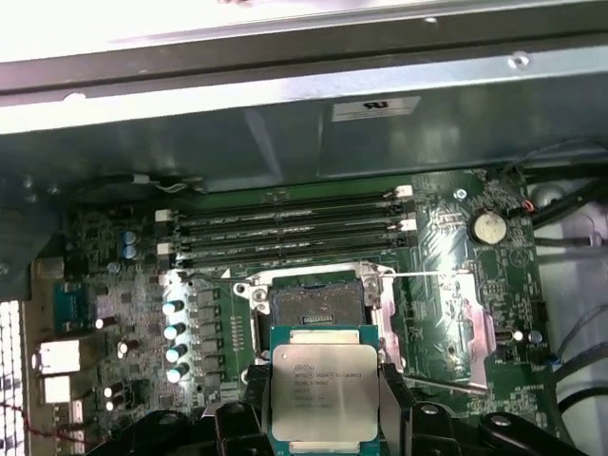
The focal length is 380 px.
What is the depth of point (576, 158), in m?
0.247
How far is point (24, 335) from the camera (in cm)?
20.7
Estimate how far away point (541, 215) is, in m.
0.250
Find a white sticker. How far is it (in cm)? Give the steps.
Location: (391, 106)
Edges: (333, 112), (416, 104)
Size in pixels = sqrt((416 - 333)^2 + (112 - 104)^2) = 83 px
Physical size ≈ 3.0 cm
Distance from the camera = focal length * physical size / size in pixels = 380 * 3.0 / 83 = 13.7 cm
